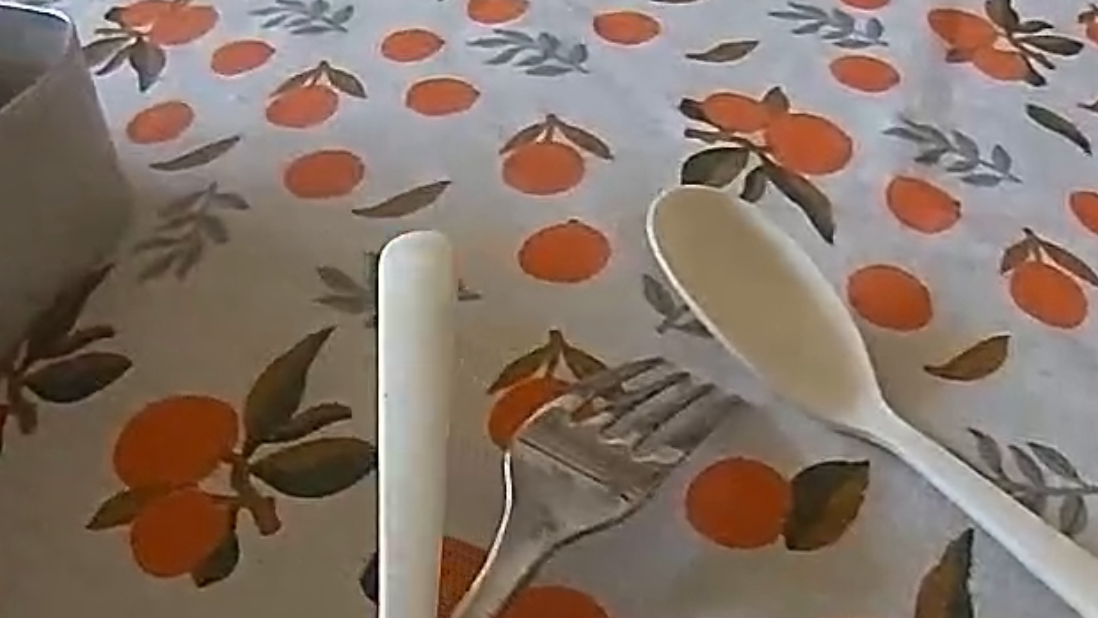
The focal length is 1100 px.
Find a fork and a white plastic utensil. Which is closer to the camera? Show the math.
Fork: pixel (590, 457), depth ≈ 19.6 cm
White plastic utensil: pixel (739, 274), depth ≈ 21.8 cm
Comparison: 19.6 < 21.8
Closer: fork
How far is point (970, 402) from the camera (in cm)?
20.9
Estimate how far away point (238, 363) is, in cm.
23.9
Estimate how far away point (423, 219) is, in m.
0.264
